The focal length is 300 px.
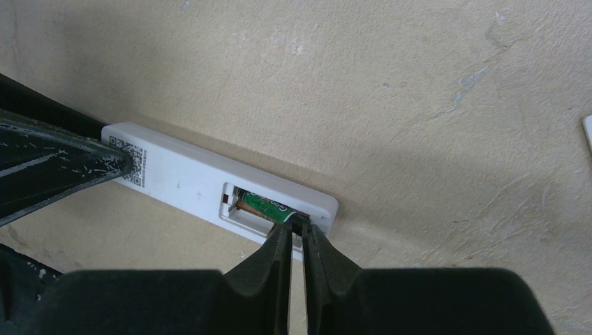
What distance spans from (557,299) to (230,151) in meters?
0.193

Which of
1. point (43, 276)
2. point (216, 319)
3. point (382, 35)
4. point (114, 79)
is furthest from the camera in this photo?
point (43, 276)

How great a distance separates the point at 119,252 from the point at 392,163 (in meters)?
0.220

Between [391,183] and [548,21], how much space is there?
9.4cm

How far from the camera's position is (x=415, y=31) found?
138 mm

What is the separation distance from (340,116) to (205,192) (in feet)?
0.281

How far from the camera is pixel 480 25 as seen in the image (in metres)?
0.130

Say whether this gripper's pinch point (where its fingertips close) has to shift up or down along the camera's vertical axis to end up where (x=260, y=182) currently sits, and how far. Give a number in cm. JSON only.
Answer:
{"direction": "up", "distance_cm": 2.0}

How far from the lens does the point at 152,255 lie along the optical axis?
0.750 ft

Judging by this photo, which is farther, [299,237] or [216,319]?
[299,237]

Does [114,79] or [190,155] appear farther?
[114,79]

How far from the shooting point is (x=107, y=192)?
223 mm

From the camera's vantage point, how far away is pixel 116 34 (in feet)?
0.597

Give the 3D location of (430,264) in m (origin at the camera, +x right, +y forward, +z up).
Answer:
(0.072, 0.168, -0.052)

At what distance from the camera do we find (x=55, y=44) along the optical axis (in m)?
0.197

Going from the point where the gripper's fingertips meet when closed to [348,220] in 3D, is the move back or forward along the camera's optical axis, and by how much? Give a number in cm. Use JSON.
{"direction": "forward", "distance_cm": 2.6}

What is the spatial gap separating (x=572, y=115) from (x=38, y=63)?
31.1 cm

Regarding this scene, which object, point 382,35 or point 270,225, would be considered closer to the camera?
point 382,35

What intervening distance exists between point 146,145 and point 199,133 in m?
0.030

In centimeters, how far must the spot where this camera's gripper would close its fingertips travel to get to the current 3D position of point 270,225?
2.9

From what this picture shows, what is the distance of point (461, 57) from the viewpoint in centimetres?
13.5

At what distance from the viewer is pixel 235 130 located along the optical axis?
7.01 inches

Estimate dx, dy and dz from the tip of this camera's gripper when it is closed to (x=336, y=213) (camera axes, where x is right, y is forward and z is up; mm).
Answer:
(20, 10, 4)

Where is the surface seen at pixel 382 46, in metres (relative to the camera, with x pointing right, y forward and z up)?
(0.038, 0.143, 0.059)

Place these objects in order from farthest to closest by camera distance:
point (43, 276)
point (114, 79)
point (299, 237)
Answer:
point (43, 276) → point (114, 79) → point (299, 237)

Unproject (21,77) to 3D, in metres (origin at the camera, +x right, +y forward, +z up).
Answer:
(-0.199, 0.214, 0.067)

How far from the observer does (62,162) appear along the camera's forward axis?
15.3 centimetres
